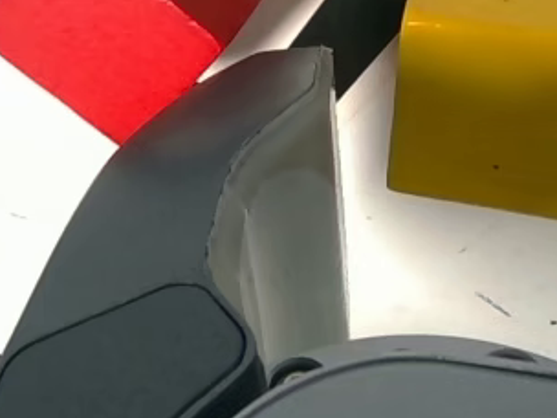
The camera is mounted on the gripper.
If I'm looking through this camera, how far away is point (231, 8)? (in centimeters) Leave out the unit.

14

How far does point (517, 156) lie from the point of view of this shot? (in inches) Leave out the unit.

5

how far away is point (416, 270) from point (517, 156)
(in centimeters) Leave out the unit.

9

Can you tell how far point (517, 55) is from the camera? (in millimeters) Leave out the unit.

113

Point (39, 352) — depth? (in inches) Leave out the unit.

3

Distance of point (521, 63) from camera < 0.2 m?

Yes.

